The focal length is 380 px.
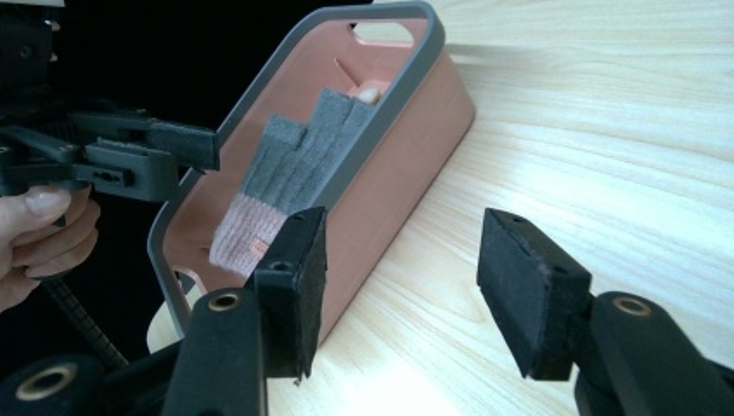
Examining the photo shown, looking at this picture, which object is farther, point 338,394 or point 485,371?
point 338,394

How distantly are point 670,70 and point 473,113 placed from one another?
4.74 inches

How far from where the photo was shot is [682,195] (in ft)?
0.62

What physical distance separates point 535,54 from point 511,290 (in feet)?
0.87

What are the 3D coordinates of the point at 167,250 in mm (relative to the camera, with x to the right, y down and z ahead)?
(-181, 39, 340)

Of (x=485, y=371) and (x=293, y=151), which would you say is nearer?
(x=485, y=371)

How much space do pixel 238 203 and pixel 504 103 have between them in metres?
0.21

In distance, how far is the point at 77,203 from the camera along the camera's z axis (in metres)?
0.21

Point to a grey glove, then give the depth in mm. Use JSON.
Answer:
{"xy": [298, 156], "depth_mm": 270}

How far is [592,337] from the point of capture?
6.4cm

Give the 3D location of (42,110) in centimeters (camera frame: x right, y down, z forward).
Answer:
(-17.4, -5.3, 20.1)

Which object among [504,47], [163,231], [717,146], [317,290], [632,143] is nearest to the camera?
[317,290]

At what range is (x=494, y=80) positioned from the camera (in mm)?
301

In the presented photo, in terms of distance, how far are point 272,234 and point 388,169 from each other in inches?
3.58

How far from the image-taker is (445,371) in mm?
219

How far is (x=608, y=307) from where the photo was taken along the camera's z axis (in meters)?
0.06

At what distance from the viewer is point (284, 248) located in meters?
0.08

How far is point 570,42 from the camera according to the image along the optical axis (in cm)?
27.4
